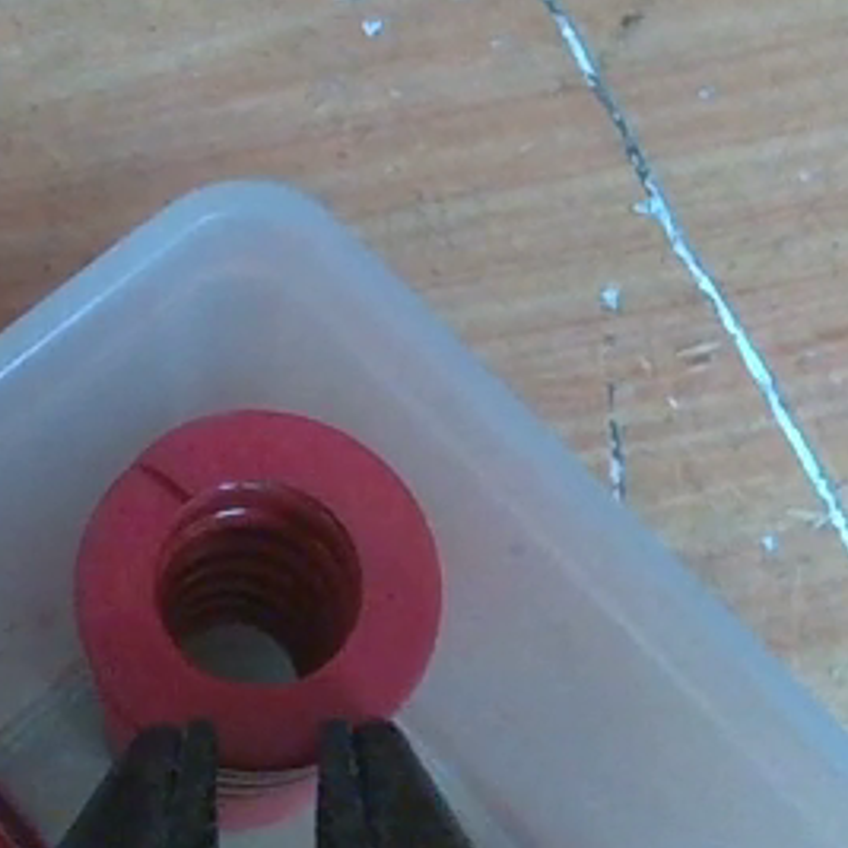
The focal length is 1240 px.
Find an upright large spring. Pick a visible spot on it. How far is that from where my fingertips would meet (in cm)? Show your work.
Where the fingertips would meet: at (262, 777), depth ≈ 9.5 cm
Upright large spring: at (398, 595), depth ≈ 10.7 cm
Ahead = object depth - fingertip depth = 10.7 - 9.5 = 1.2 cm
Right of the fingertips ≈ 1.2 cm
Down from the fingertips ≈ -1.2 cm
Straight-line distance = √(ahead² + right² + down²) = √(1.2² + 1.2² + (-1.2)²) = 2.1 cm
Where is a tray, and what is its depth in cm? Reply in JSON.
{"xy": [551, 649], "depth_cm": 15.2}
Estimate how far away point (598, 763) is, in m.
0.15
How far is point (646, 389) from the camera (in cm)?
16.4
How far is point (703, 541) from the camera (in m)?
0.16
